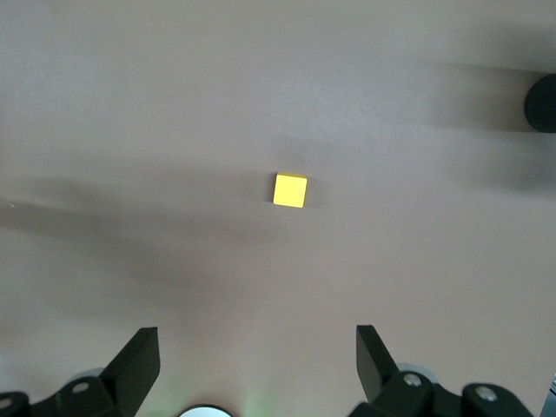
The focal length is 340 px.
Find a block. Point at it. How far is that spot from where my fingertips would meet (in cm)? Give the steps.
Where the fingertips would meet: at (258, 332), depth ~ 16.4 cm
Block: at (289, 189), depth ~ 54.9 cm
Ahead = object depth - fingertip depth = 54.9 - 16.4 = 38.5 cm
Right of the fingertips ~ 2.6 cm
Down from the fingertips ~ -9.2 cm
Distance = sqrt(ahead**2 + right**2 + down**2) = sqrt(38.5**2 + 2.6**2 + (-9.2)**2) = 39.7 cm
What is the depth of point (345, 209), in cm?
60.0
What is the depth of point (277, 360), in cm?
67.2
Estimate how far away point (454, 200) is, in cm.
59.0
